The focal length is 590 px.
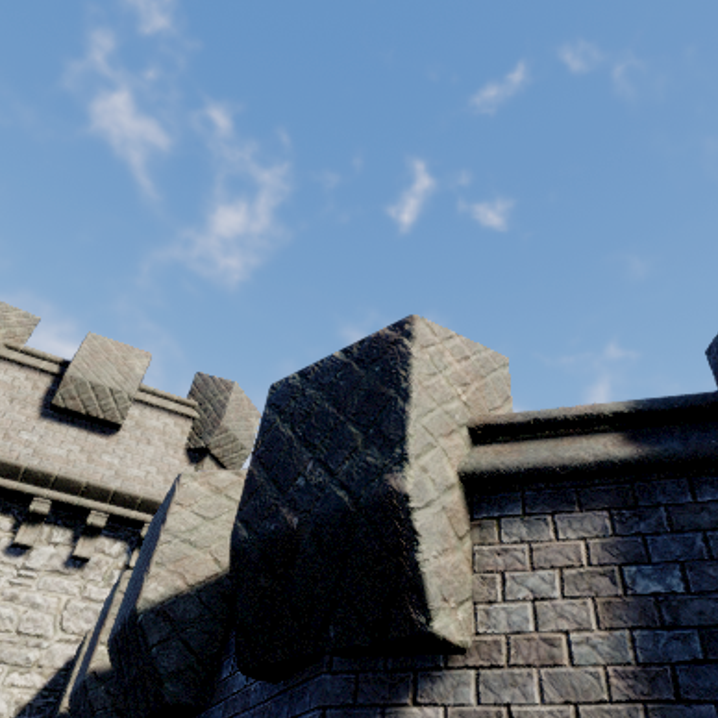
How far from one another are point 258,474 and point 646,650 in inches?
94.4

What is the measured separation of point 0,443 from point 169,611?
872cm

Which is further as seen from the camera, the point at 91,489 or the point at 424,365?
the point at 91,489

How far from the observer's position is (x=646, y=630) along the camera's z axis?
8.58 feet

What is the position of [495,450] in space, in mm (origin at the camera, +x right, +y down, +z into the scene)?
(829, 553, 3461)

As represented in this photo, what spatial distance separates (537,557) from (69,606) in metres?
11.0

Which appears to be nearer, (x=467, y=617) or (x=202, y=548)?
(x=467, y=617)

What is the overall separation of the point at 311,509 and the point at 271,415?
1029 mm

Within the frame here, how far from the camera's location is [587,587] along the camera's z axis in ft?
9.26

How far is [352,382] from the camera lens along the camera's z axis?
3.73m

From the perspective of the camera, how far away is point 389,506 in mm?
2957

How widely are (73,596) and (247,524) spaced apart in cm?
971

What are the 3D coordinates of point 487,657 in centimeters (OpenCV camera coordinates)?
(63, 143, 278)

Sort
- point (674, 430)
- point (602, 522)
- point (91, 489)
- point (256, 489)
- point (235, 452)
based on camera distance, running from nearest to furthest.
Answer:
point (602, 522) < point (674, 430) < point (256, 489) < point (91, 489) < point (235, 452)

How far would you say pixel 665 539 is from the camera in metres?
2.83

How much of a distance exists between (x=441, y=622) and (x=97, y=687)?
6023 millimetres

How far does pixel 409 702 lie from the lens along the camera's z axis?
9.11ft

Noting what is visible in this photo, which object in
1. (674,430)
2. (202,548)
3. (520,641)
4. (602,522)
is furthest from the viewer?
(202,548)

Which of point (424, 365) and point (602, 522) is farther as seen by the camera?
point (424, 365)

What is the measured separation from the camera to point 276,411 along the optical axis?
415cm

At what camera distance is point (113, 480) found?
41.1 feet

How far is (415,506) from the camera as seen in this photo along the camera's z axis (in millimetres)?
2897

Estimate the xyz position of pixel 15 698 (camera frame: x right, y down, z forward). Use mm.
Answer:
(-5508, 5567, 10425)
